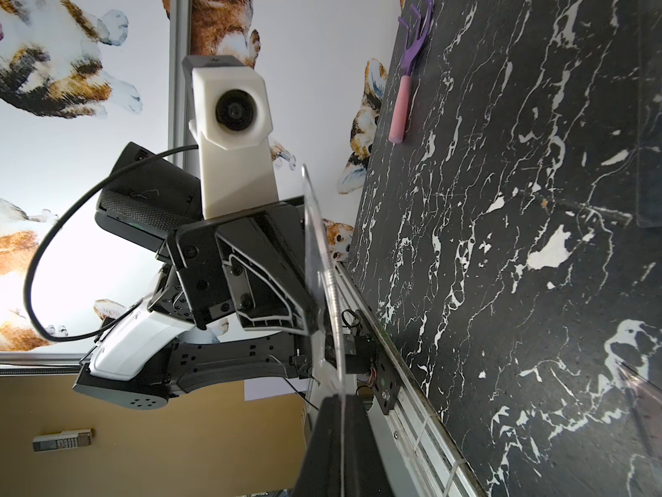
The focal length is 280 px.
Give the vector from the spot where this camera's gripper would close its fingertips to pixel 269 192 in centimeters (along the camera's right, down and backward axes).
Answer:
(-4.6, -8.7, -10.0)

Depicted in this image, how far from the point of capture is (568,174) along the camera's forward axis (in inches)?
8.67

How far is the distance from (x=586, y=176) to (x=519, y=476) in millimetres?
239

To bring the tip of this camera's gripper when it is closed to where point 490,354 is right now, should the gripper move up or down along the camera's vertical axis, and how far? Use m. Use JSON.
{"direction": "down", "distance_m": 0.048}

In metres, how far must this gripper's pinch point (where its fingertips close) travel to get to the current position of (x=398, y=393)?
0.379

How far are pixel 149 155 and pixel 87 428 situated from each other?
107.9 centimetres

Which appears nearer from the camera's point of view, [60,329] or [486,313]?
[486,313]

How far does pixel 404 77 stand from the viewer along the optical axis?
48.3cm

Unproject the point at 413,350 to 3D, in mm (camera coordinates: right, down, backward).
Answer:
(121, 139, -399)

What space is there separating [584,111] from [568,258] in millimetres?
110

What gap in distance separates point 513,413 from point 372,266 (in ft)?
1.157

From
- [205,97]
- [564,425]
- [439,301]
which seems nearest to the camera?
[205,97]

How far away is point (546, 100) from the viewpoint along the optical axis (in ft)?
0.804

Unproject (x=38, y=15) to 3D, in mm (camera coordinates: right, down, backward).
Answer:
(-518, -386, -519)

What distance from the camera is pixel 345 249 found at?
78.7 centimetres

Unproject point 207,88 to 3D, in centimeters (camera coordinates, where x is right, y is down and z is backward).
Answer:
(-6.5, -7.8, -15.0)

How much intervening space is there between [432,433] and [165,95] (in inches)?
28.70

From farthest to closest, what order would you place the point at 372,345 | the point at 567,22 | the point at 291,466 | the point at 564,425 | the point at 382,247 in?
the point at 291,466 > the point at 382,247 > the point at 372,345 > the point at 567,22 > the point at 564,425

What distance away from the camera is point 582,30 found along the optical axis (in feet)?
0.726

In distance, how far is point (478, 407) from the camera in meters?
0.279

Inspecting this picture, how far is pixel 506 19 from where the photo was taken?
0.300 m

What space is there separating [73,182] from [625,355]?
85.9cm

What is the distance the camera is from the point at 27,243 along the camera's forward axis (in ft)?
1.988

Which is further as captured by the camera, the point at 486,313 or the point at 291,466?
the point at 291,466

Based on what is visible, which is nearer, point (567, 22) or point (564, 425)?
point (564, 425)

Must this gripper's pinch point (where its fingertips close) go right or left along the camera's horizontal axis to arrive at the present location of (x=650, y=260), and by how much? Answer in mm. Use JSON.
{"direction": "right", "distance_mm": 198}

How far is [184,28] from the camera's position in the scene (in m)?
0.548
